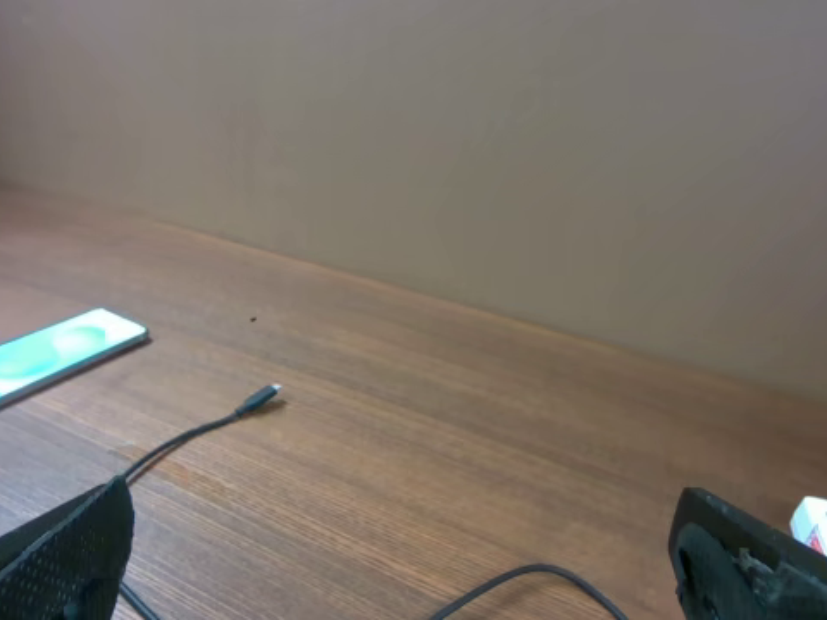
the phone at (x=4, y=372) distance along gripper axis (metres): 0.284
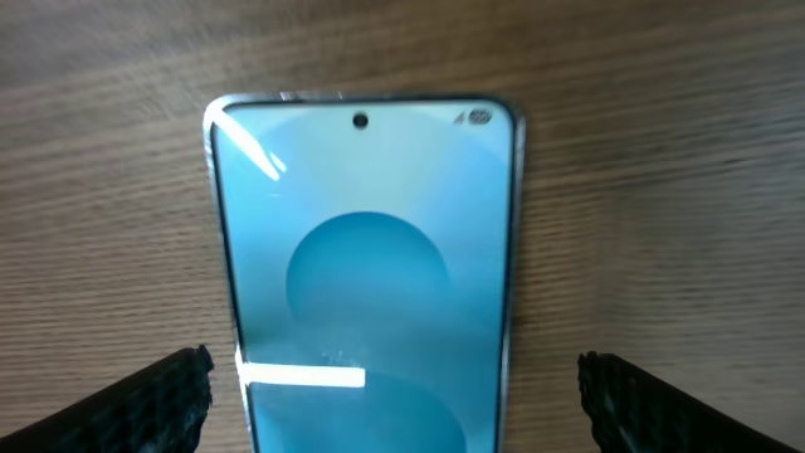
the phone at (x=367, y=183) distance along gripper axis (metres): 0.019
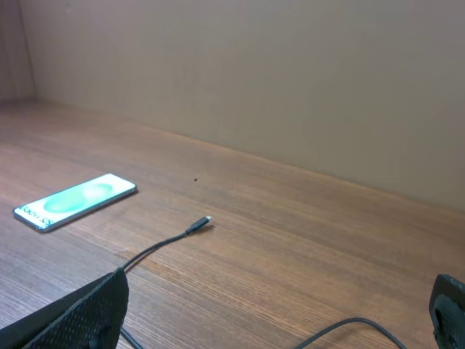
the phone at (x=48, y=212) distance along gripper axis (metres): 0.275
